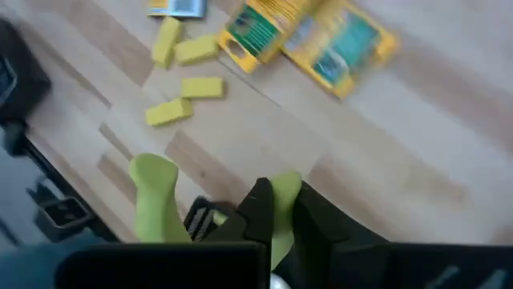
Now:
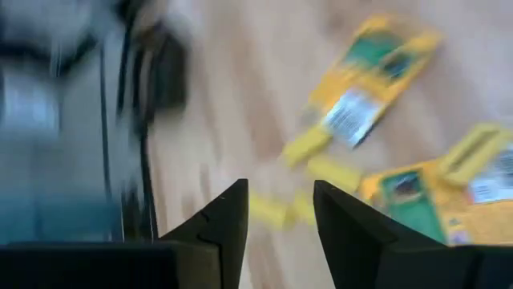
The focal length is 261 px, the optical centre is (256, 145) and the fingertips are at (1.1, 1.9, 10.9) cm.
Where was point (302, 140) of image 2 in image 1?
[161, 38]
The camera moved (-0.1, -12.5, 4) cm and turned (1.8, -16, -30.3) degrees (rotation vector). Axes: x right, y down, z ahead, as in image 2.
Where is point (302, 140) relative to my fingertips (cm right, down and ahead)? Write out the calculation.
In image 1: (161, 38)
Lens distortion: small
Corrected for the turn = (161, 38) rotated by (-1.8, 16, 30.3) degrees = (296, 37)
Parallax in y = 37 - 140 = -103 px
Pixels from centre = 37 - 145 = -108 px
Depth = (focal length × move down - pixels from centre × move ahead) / parallax = (261 × (-12.5) - (-108) × 4) / (-103) = (-3262.5 - (-432)) / (-103) = -2830.5 / (-103) = 27.5 cm
Right of the camera = (x - centre x) × depth / focal length = (302 - 256) × 27.5 / 261 = 4.8 cm
Down from the camera = (y - centre y) × depth / focal length = (140 - 145) × 27.5 / 261 = -0.5 cm
From the fingertips = (right, down, depth) - fingertips = (4.8, -0.5, 27.5) - (1.1, 1.9, 10.9) = (3.7, -2.4, 16.6) cm
Between the fingers? no
